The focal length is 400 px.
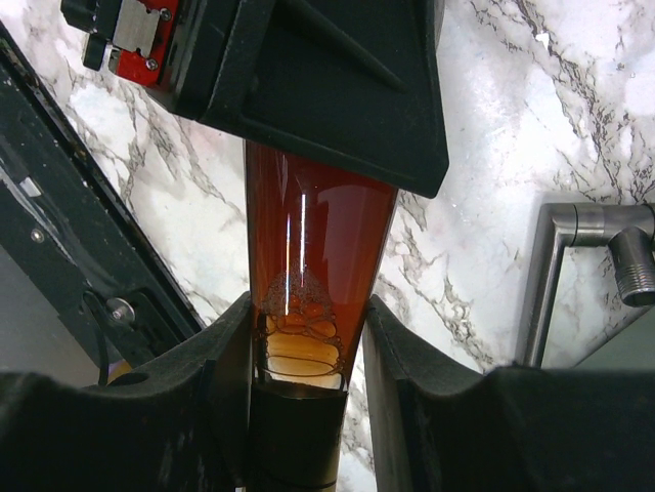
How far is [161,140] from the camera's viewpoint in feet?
0.96

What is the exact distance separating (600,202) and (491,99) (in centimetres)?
9.5

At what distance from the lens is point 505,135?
0.24 meters

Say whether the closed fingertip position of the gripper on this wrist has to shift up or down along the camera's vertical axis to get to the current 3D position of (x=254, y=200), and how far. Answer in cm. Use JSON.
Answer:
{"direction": "up", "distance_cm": 3.4}

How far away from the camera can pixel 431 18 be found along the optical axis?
9.5 cm

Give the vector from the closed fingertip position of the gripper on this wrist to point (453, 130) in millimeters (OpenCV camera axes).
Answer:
(83, -93, 101)

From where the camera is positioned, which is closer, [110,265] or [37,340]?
[110,265]

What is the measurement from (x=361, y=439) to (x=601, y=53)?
34.7 cm

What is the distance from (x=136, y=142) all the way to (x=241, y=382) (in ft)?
0.84

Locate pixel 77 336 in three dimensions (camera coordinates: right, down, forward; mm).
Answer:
(-250, 86, 392)

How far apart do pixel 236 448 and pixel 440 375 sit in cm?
5.7

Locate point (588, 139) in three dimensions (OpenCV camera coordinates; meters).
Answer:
(0.154, -0.065, 0.237)

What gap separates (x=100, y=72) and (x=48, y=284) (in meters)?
0.21

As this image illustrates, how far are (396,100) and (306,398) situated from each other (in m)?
0.09

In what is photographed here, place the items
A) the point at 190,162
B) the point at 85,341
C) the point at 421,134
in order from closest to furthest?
the point at 421,134, the point at 190,162, the point at 85,341

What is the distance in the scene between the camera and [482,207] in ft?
0.87

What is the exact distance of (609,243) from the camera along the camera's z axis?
234 mm

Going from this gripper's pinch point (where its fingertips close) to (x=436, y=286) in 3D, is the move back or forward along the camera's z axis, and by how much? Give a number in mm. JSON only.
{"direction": "forward", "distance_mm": 147}

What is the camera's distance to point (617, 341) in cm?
27.1

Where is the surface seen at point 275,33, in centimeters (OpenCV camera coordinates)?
(-1.1, -4.2, 7.7)

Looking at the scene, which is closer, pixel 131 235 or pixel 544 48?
pixel 544 48

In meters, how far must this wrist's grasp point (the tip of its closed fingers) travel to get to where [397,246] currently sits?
0.15

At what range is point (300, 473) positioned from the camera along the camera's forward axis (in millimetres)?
120

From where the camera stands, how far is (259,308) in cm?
12.3

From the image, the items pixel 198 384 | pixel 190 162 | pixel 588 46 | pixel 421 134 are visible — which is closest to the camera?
pixel 198 384

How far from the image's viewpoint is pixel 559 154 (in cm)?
24.3

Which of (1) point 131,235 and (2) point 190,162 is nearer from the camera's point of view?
(2) point 190,162
